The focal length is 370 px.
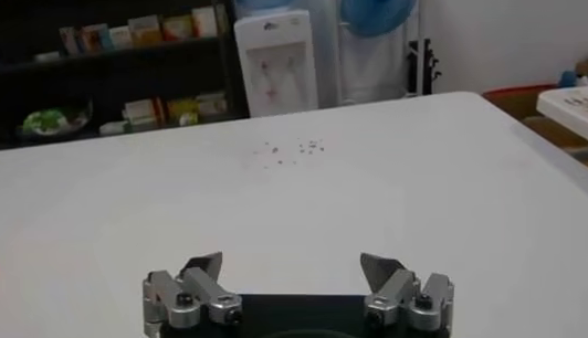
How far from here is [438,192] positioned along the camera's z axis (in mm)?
387

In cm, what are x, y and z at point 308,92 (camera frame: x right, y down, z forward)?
(5.8, -31.4, 151.3)

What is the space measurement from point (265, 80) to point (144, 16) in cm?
73.5

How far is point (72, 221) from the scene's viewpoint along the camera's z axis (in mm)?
428

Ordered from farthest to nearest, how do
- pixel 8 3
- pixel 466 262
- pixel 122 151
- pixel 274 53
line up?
1. pixel 8 3
2. pixel 274 53
3. pixel 122 151
4. pixel 466 262

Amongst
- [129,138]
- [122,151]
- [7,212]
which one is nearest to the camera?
[7,212]

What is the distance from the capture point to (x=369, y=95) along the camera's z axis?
1.86 m

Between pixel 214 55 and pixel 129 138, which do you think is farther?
pixel 214 55

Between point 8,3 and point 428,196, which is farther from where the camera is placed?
point 8,3

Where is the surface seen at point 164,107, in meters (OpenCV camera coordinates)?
(-0.663, -0.311, 1.833)

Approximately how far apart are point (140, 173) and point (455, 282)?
0.43 metres

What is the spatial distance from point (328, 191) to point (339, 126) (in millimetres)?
189

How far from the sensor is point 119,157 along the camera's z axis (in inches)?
23.07

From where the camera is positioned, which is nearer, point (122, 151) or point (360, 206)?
point (360, 206)

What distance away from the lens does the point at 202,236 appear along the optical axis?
37.0cm

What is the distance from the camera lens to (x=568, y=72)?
5.400ft

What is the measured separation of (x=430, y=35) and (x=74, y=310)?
181.5cm

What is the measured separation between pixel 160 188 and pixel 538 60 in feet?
6.38

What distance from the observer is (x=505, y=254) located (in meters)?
0.30

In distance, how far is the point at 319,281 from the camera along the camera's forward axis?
0.980ft

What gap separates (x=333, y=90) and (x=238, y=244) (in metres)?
1.58

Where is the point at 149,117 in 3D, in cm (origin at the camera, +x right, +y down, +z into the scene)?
(-72.5, -25.7, 180.1)

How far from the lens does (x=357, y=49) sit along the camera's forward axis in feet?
5.80
